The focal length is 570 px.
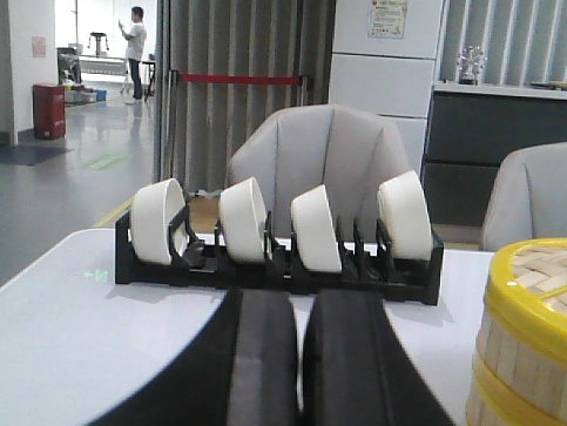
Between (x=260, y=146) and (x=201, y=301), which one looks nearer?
(x=201, y=301)

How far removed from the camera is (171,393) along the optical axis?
0.08 m

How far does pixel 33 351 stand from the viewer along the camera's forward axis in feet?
1.85

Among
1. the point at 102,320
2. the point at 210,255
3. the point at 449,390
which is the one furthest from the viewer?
the point at 210,255

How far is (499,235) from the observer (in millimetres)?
995

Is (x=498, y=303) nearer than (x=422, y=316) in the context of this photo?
Yes

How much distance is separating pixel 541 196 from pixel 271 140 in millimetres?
717

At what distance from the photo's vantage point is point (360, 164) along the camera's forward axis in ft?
4.99

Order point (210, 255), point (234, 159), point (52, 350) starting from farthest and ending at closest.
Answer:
point (234, 159)
point (210, 255)
point (52, 350)

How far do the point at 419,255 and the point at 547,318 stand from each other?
0.36 meters

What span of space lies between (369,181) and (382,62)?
71.56 inches

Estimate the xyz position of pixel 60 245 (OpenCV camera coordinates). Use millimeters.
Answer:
(-320, 47, 842)

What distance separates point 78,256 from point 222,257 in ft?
0.69

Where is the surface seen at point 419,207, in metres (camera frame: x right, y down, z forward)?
(0.167, -0.007, 0.703)

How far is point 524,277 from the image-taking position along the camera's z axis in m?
0.41

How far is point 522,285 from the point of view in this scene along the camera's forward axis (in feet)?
1.30

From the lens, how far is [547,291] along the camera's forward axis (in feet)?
1.25

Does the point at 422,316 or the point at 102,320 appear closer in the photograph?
the point at 102,320

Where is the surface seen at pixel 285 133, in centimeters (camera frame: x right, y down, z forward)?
(0.6, -21.8, 156.3)

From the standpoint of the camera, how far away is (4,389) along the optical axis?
1.645 ft

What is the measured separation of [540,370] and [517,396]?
3.1 centimetres

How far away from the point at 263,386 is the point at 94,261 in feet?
2.48

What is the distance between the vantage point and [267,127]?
155.5 cm
